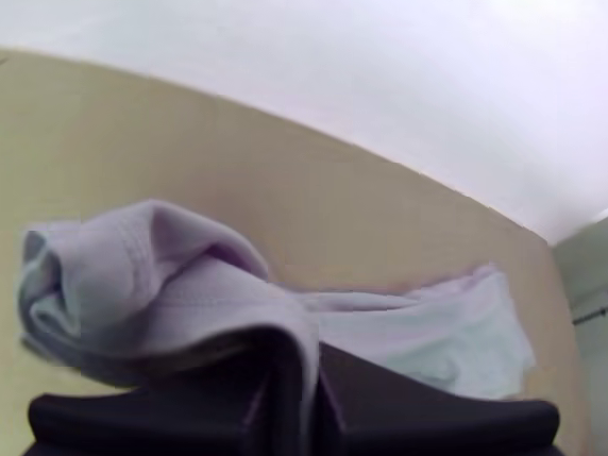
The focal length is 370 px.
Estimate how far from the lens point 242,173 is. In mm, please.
350 millimetres
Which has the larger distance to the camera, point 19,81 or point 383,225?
point 383,225
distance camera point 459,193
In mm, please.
624 millimetres
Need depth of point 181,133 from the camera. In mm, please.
331 millimetres
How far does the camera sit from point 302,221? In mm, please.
366 millimetres
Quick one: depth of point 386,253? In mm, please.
418 millimetres
